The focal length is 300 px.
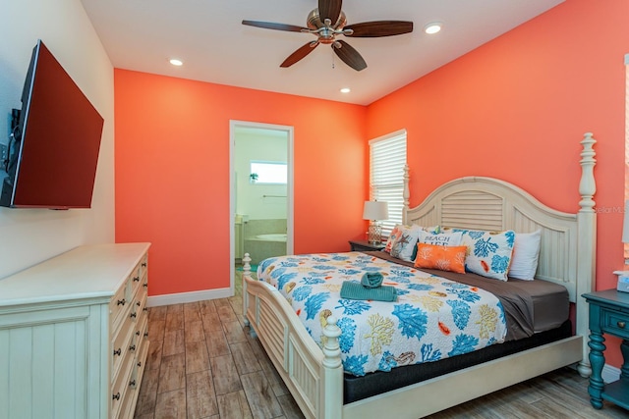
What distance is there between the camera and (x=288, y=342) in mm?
1899

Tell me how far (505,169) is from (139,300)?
3236 millimetres

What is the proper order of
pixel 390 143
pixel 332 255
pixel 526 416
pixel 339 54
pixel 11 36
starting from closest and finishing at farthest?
pixel 11 36 < pixel 526 416 < pixel 339 54 < pixel 332 255 < pixel 390 143

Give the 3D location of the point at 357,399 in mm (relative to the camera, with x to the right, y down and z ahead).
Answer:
(211, 939, 1483)

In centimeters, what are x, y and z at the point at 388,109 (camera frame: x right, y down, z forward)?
(107, -144, 432)

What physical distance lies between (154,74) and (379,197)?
11.2 feet

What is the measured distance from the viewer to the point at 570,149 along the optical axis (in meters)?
2.31

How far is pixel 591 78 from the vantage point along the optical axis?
2.19m

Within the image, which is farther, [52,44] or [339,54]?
[339,54]

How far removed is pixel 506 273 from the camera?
2.30 m

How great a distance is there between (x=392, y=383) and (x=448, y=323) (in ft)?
1.48

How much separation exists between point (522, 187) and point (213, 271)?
140 inches

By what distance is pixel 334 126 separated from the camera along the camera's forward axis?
15.2ft

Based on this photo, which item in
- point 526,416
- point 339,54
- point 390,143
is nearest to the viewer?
point 526,416

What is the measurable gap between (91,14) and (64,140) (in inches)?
62.5

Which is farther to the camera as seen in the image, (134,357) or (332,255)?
(332,255)

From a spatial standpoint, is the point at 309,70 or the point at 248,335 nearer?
the point at 248,335

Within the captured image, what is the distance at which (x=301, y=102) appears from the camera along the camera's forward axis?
4414 millimetres

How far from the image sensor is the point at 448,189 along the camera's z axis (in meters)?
3.31

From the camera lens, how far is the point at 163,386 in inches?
82.4

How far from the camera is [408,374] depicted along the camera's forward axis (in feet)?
5.28

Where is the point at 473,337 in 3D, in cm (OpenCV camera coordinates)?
(92, 74, 175)

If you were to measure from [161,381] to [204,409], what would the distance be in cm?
50
